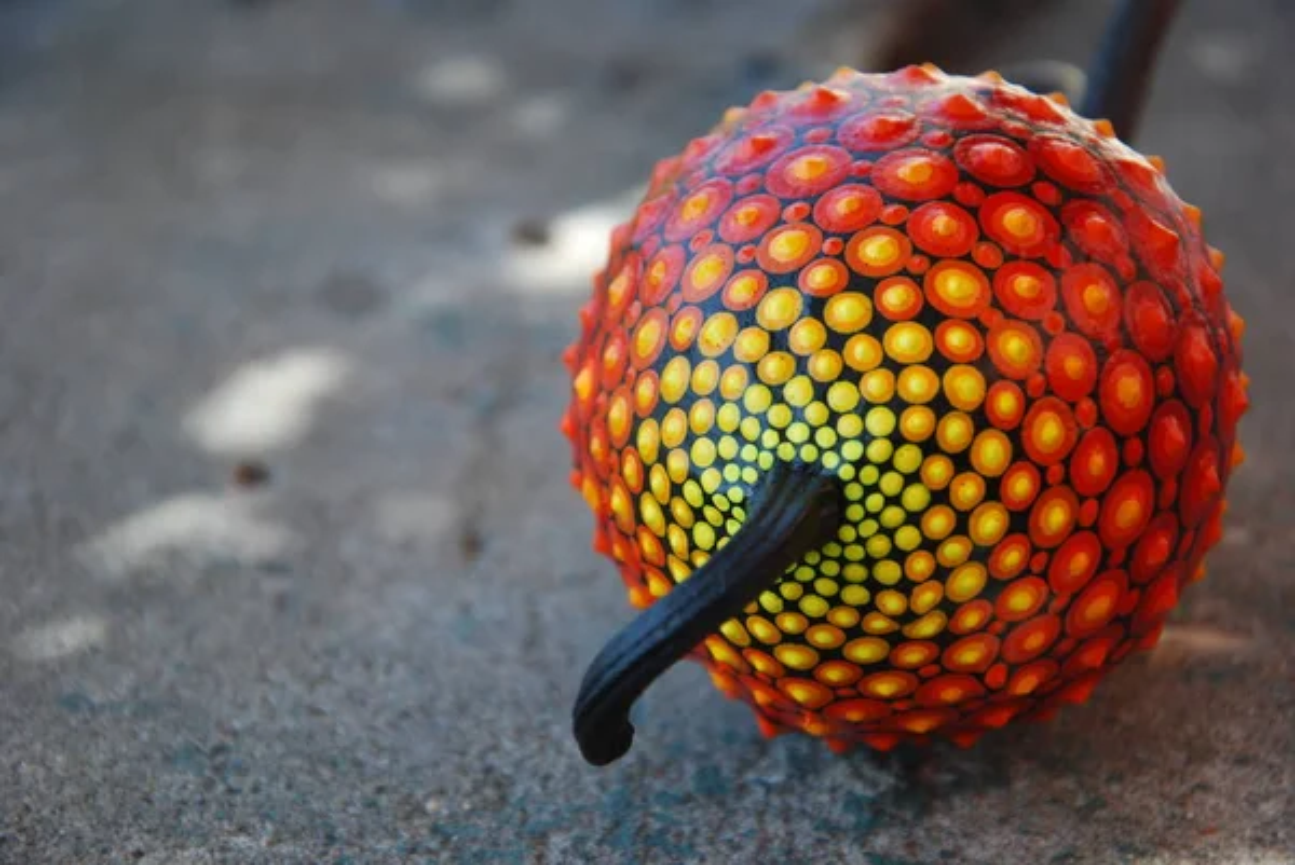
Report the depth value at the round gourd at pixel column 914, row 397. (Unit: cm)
25.5
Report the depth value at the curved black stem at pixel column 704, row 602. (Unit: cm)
24.8
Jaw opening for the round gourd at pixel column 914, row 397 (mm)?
80
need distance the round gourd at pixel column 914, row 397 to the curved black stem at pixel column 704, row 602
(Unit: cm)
3.4
